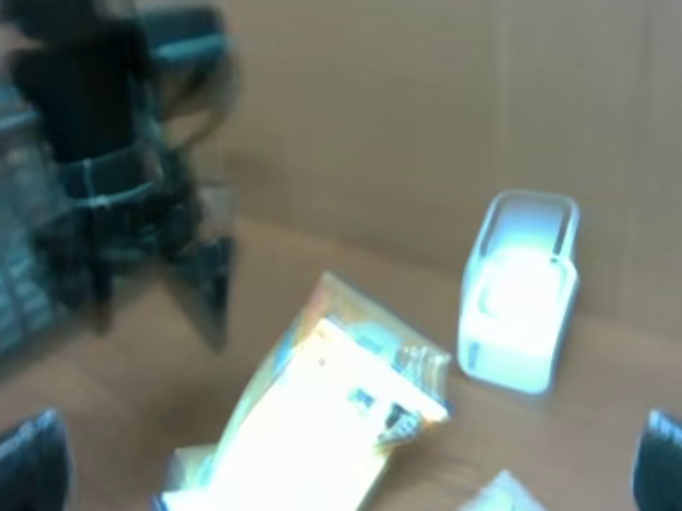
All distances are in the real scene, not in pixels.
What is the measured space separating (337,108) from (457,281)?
0.278 meters

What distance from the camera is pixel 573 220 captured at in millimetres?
616

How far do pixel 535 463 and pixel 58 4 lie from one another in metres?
0.462

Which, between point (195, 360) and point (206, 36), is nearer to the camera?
point (206, 36)

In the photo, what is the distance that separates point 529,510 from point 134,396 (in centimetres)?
39.1

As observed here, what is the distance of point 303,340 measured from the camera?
0.477m

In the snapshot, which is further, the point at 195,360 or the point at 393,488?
the point at 195,360

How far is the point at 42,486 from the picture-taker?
0.089 m

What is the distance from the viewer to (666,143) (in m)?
0.528

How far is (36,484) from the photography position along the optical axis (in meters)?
0.087

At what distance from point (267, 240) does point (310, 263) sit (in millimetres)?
110

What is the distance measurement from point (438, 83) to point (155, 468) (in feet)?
1.610

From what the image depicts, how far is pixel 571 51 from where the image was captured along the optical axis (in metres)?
0.549

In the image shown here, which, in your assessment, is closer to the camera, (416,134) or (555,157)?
(555,157)

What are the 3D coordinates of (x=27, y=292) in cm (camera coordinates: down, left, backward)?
(3.9, 33.5, -63.0)

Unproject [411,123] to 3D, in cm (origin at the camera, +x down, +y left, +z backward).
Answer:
(-16.2, -8.6, -70.7)

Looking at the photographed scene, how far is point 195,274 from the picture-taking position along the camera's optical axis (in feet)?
1.198

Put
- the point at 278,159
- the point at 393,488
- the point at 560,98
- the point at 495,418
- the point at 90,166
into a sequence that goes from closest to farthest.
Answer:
the point at 90,166, the point at 393,488, the point at 495,418, the point at 560,98, the point at 278,159

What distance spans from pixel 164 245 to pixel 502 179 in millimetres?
422

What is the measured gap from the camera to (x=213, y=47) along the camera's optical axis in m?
0.368

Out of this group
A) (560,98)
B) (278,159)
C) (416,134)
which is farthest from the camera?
(278,159)

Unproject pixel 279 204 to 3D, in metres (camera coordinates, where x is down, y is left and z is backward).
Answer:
(-0.084, 0.098, -0.944)

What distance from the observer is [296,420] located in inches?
17.51
